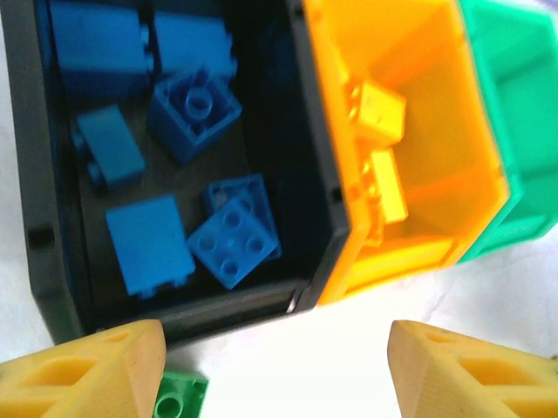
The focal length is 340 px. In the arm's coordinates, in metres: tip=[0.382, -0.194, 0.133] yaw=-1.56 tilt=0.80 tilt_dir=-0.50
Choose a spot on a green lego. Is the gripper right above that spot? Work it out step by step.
Green lego: at (178, 397)
Spot straight below the gripper: (204, 319)
Gap right in the image ≈ -0.005 m
Gap up in the image ≈ -0.038 m
Image right, in the arm's axes = (cos(yaw), sin(yaw)) = (cos(-1.56), sin(-1.56)) = (0.011, -1.000)
Image up, in the arm's axes = (-sin(yaw), cos(yaw)) = (1.000, 0.011)
Move = gap right × image right + gap up × image up = -0.005 × (0.011, -1.000) + (-0.038) × (1.000, 0.011) = (-0.038, 0.005) m
Target = tip + move = (0.382, -0.194) + (-0.038, 0.005) = (0.344, -0.189) m
Distance to move = √((-0.038)² + 0.005²) = 0.038 m
Lined up (within 0.02 m)? 0.038 ≥ 0.02, so no
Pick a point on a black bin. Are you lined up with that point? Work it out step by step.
Black bin: at (51, 287)
Spot straight below the gripper: (204, 319)
Gap right in the image ≈ -0.058 m
Gap up in the image ≈ 0.014 m
Image right, in the arm's axes = (cos(yaw), sin(yaw)) = (cos(-1.56), sin(-1.56)) = (0.011, -1.000)
Image up, in the arm's axes = (-sin(yaw), cos(yaw)) = (1.000, 0.011)
Move = gap right × image right + gap up × image up = -0.058 × (0.011, -1.000) + 0.014 × (1.000, 0.011) = (0.013, 0.058) m
Target = tip + move = (0.382, -0.194) + (0.013, 0.058) = (0.395, -0.136) m
Distance to move = √(0.013² + 0.058²) = 0.059 m
Lined up (within 0.02 m)? 0.059 ≥ 0.02, so no
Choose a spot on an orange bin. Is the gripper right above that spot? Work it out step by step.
Orange bin: at (436, 179)
Spot straight below the gripper: (204, 319)
Gap right in the image ≈ 0.160 m
Gap up in the image ≈ 0.087 m
Image right, in the arm's axes = (cos(yaw), sin(yaw)) = (cos(-1.56), sin(-1.56)) = (0.011, -1.000)
Image up, in the arm's axes = (-sin(yaw), cos(yaw)) = (1.000, 0.011)
Move = gap right × image right + gap up × image up = 0.160 × (0.011, -1.000) + 0.087 × (1.000, 0.011) = (0.089, -0.159) m
Target = tip + move = (0.382, -0.194) + (0.089, -0.159) = (0.471, -0.353) m
Distance to move = √(0.089² + (-0.159)²) = 0.182 m
Lined up (within 0.02 m)? 0.182 ≥ 0.02, so no
